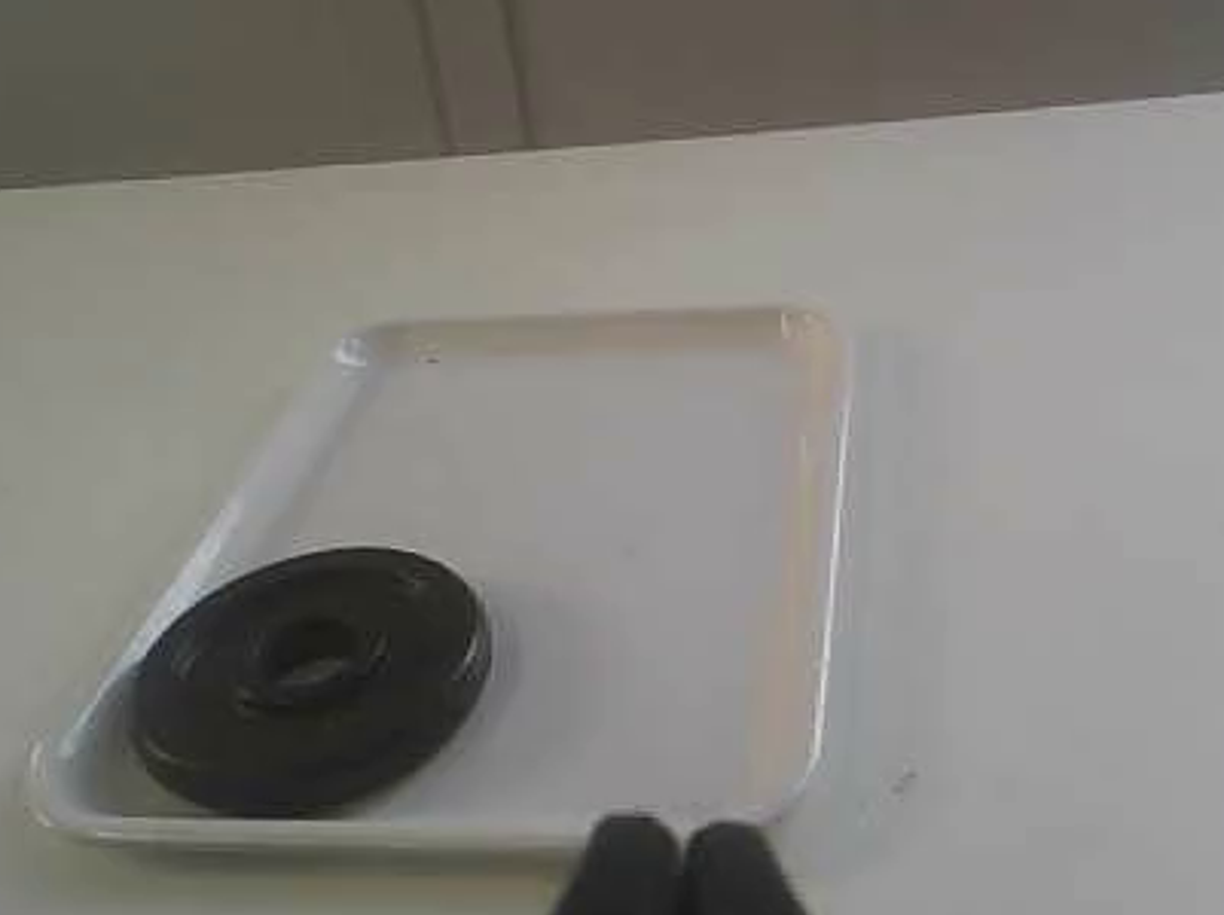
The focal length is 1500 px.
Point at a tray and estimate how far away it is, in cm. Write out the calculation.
Position in the image: (627, 474)
Edge pixels: (172, 581), (831, 581)
Apparent span = 831 - 172 = 659 px
Actual span ≈ 19.7 cm
Depth = focal length * actual span / apparent span = 1500 * 19.7 / 659 = 44.8 cm
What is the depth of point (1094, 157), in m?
0.623
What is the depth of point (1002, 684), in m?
0.373
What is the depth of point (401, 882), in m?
0.348
